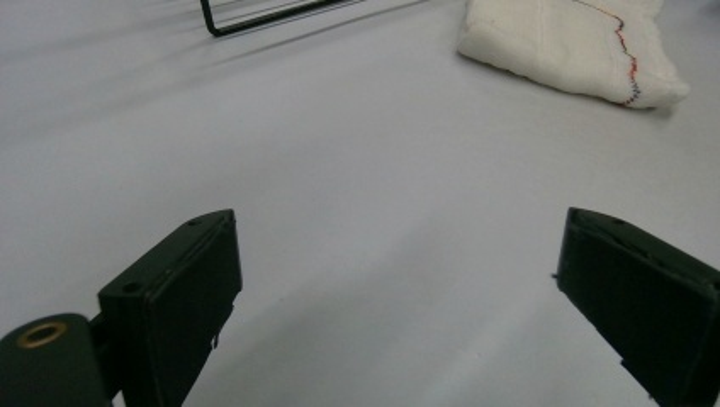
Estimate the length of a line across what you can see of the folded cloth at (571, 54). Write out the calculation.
Actual span ≈ 14.0 cm
Edge pixels: (462, 54), (666, 54)
Span in pixels = 666 - 462 = 204 px
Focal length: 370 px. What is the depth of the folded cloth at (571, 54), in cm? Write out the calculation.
Distance from the camera = focal length × actual span / span in pixels = 370 × 14.0 / 204 = 25.4 cm
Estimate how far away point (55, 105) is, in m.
0.173
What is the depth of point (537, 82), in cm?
23.4
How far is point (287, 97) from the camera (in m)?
0.197
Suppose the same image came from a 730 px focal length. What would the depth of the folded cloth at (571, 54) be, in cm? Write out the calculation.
Distance from the camera = focal length × actual span / span in pixels = 730 × 14.0 / 204 = 50.1 cm
